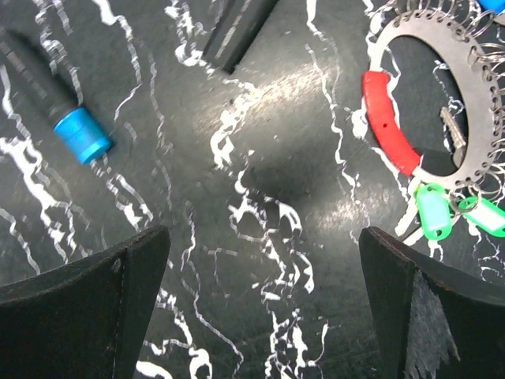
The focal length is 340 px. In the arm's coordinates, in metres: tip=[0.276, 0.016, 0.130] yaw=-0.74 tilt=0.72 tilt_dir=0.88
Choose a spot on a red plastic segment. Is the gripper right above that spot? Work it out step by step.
Red plastic segment: at (392, 141)
Where the gripper would land: (275, 192)
Offset right in the image ≈ 0.086 m
Offset up in the image ≈ 0.039 m
Image right, in the arm's axes = (cos(yaw), sin(yaw)) = (cos(-0.74), sin(-0.74)) = (0.738, -0.674)
Image up, in the arm's axes = (-sin(yaw), cos(yaw)) = (0.674, 0.738)
Move = offset right × image right + offset up × image up = 0.086 × (0.738, -0.674) + 0.039 × (0.674, 0.738) = (0.090, -0.029) m
Target = tip + move = (0.276, 0.016) + (0.090, -0.029) = (0.366, -0.013) m
Length of the move = √(0.090² + (-0.029)²) = 0.095 m
Lined up (within 0.02 m)? 0.095 ≥ 0.02, so no
